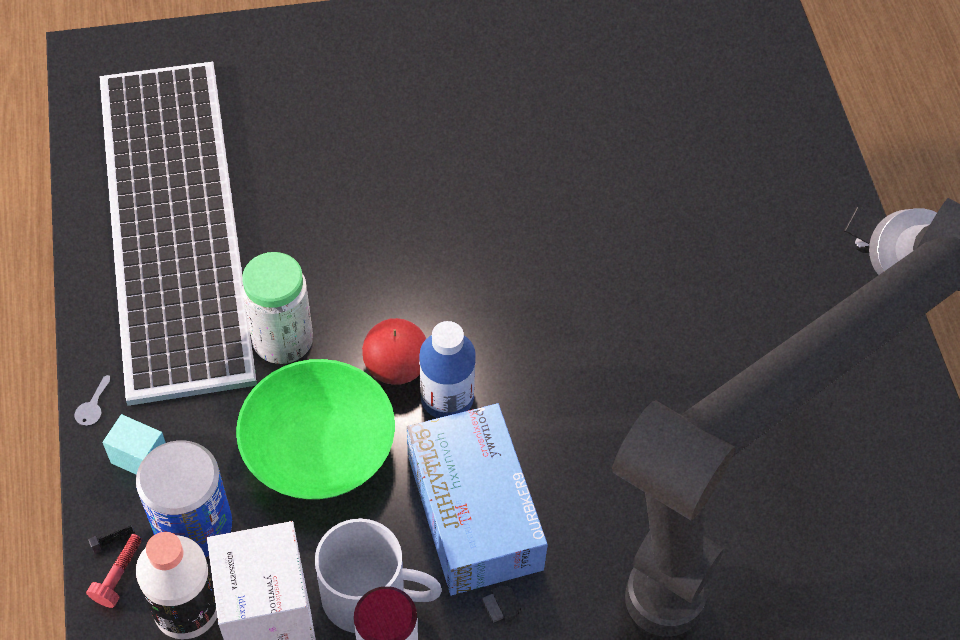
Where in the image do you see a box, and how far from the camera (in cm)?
[476,499], 138.9 cm

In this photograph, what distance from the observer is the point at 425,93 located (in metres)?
1.732

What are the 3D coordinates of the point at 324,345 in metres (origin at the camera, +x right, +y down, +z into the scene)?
(-0.161, 0.026, 1.546)

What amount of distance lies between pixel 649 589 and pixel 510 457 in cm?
17.8

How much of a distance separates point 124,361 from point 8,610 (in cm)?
78.3

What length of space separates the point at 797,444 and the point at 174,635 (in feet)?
2.073

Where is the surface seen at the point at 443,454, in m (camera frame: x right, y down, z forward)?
(-0.034, 0.127, 1.413)

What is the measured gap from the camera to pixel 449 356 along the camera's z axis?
1.423 meters

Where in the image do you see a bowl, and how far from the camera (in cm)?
[315,429], 148.9 cm

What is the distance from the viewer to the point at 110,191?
5.344 feet

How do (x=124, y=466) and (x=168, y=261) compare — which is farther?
(x=168, y=261)

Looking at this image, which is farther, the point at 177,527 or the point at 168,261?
the point at 168,261

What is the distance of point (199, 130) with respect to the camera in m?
1.677

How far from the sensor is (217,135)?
1674 millimetres

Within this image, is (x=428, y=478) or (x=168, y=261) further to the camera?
(x=168, y=261)

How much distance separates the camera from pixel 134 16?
2.747 m

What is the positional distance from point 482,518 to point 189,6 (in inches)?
65.72

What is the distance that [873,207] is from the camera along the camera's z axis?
1.658 m

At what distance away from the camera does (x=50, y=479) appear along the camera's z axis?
7.353 feet
